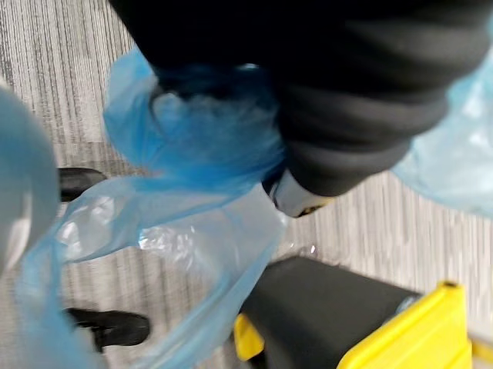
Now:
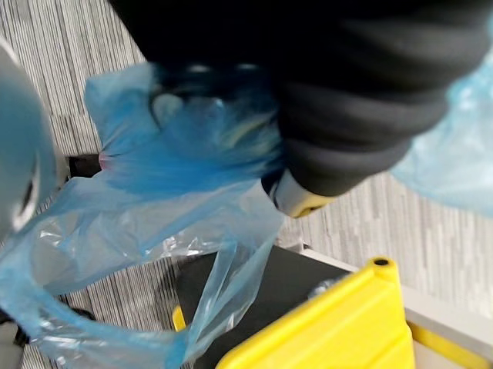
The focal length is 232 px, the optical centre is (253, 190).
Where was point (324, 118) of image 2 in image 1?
on the gripper
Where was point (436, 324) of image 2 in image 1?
[486, 340]
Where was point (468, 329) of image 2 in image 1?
out of view
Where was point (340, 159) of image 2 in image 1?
on the gripper
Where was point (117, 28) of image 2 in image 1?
hidden
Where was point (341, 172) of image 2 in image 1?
on the gripper
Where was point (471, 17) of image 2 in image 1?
on the gripper
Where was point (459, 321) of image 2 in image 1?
out of view
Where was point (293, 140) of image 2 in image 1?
on the gripper
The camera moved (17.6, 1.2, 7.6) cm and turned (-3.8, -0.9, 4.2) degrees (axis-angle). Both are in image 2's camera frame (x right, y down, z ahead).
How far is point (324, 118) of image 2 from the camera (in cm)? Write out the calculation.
Same point in image 1: it moves with the camera, so can't triangulate
Depth by eye ≈ 5.3 cm
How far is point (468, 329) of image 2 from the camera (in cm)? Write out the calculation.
Same point in image 1: out of view, so can't triangulate
Depth by eye ≈ 33.1 cm
